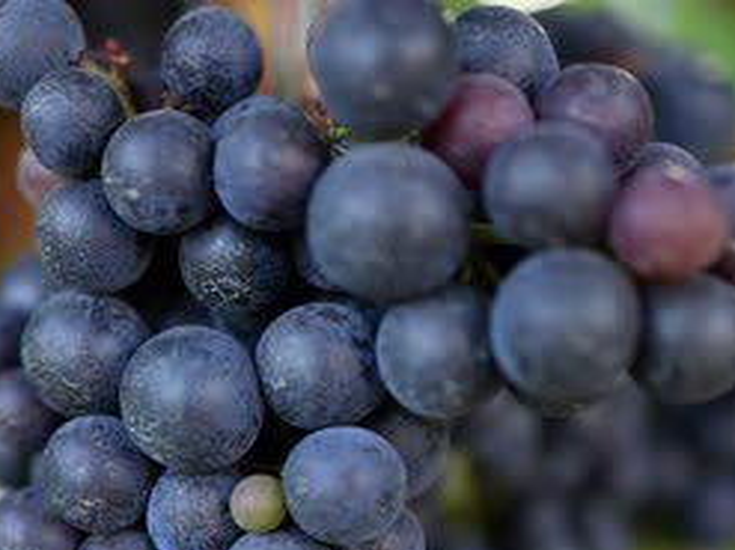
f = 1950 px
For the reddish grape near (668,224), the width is 12 millimeters.
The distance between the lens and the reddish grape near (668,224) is 200 millimeters.
